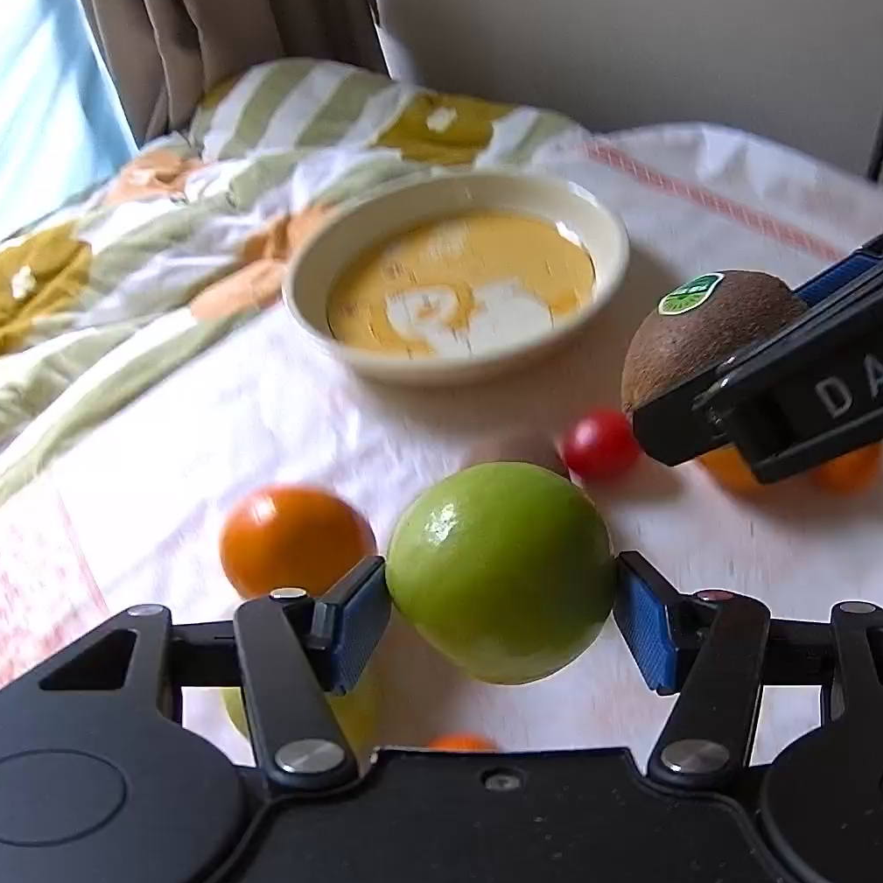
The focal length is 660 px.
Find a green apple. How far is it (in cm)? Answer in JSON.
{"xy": [501, 562], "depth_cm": 12.3}
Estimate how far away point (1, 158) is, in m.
1.034
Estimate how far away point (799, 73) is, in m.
0.775
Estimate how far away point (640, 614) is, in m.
0.117
